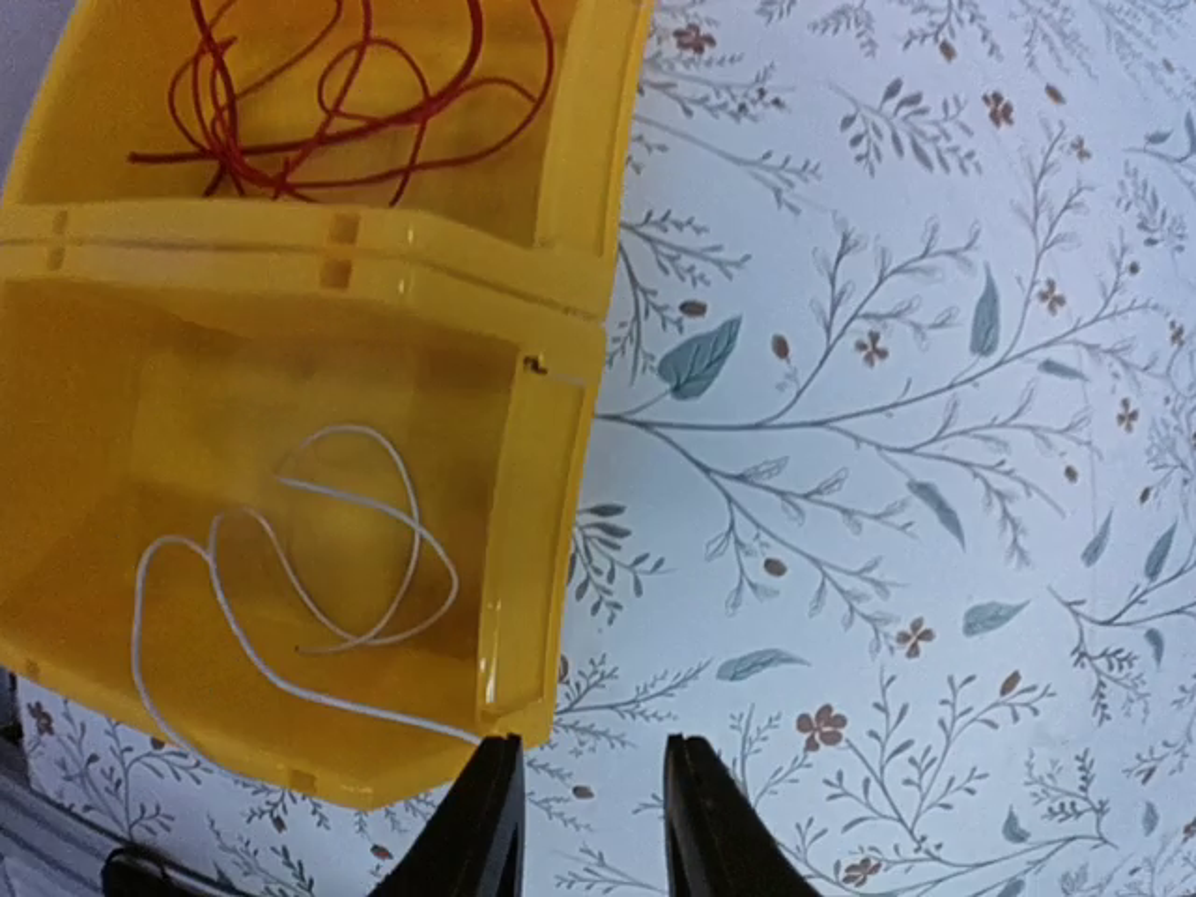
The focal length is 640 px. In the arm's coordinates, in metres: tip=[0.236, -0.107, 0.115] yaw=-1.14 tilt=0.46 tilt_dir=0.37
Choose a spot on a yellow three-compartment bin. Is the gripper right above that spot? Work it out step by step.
Yellow three-compartment bin: pixel (184, 335)
Going straight down, the gripper lands at: (585, 607)
Offset right in the image: about -0.145 m
Offset up in the image: about 0.092 m
Image right, in the arm's axes = (cos(yaw), sin(yaw)) = (cos(-1.14), sin(-1.14)) = (0.418, -0.909)
Image up, in the arm's axes = (-sin(yaw), cos(yaw)) = (0.909, 0.418)
Move = offset right * image right + offset up * image up = -0.145 * (0.418, -0.909) + 0.092 * (0.909, 0.418) = (0.023, 0.170) m
Goal = tip + move = (0.236, -0.107) + (0.023, 0.170) = (0.259, 0.063) m
Length of the move = sqrt(0.023^2 + 0.170^2) = 0.172 m
Lined up (within 0.02 m)? 0.172 >= 0.02, so no
